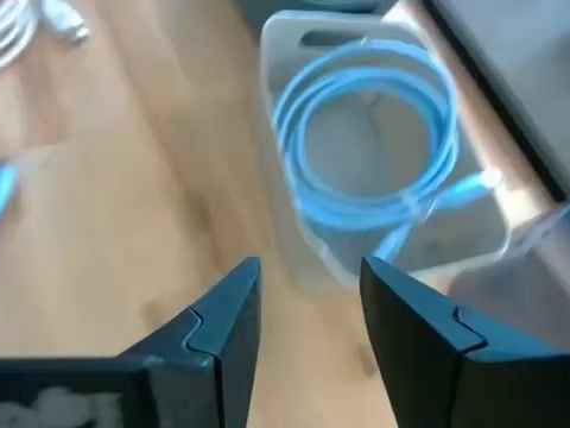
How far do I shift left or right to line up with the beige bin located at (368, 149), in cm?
right: 6.6 centimeters

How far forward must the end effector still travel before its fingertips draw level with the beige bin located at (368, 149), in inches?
approx. 9.9 inches

